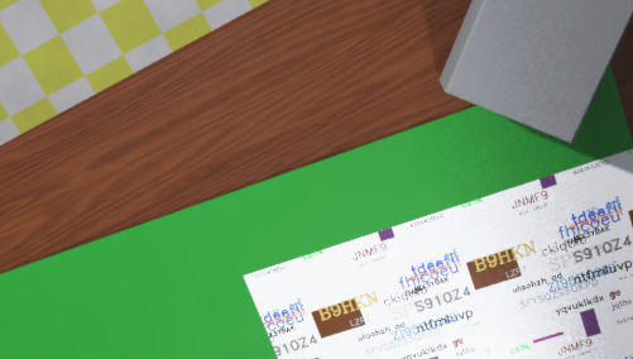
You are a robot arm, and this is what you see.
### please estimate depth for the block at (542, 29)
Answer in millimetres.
283 mm

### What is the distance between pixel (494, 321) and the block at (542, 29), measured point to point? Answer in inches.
6.0 in

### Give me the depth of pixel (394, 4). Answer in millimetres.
332 mm

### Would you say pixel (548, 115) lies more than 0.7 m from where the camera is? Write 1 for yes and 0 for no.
0

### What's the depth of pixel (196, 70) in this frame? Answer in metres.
0.349 m

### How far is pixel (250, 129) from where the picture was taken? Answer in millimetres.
353 mm

